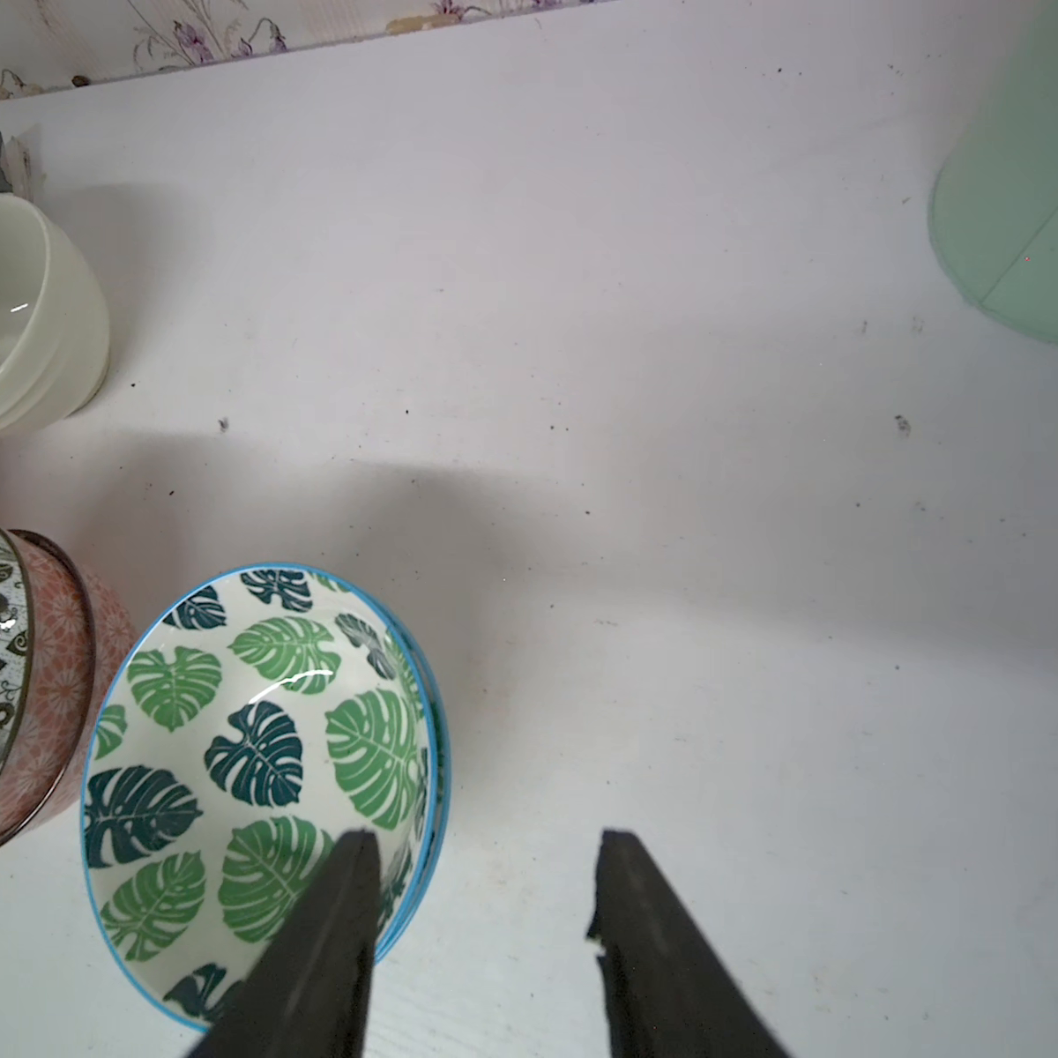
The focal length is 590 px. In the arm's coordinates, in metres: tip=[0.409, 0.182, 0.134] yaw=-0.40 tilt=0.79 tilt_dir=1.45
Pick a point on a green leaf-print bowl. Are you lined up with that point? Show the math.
Green leaf-print bowl: pixel (272, 725)
Going straight down, the gripper lands at: (574, 782)
Offset right in the image ≈ -0.110 m
Offset up in the image ≈ 0.017 m
Image right, in the arm's axes = (cos(yaw), sin(yaw)) = (cos(-0.40), sin(-0.40)) = (0.921, -0.389)
Image up, in the arm's axes = (-sin(yaw), cos(yaw)) = (0.389, 0.921)
Move = offset right × image right + offset up × image up = -0.110 × (0.921, -0.389) + 0.017 × (0.389, 0.921) = (-0.095, 0.058) m
New position = tip + move = (0.409, 0.182) + (-0.095, 0.058) = (0.314, 0.240) m
Distance to move = √((-0.095)² + 0.058²) = 0.111 m
Lined up (within 0.02 m)? 0.111 ≥ 0.02, so no
